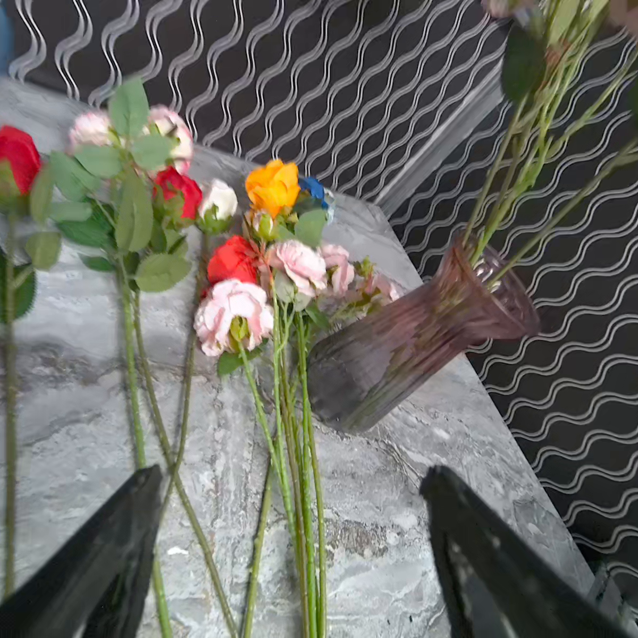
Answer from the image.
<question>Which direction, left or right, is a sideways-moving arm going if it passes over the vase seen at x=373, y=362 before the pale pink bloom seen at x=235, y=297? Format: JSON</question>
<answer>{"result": "left"}</answer>
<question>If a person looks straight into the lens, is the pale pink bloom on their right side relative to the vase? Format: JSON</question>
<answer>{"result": "yes"}</answer>
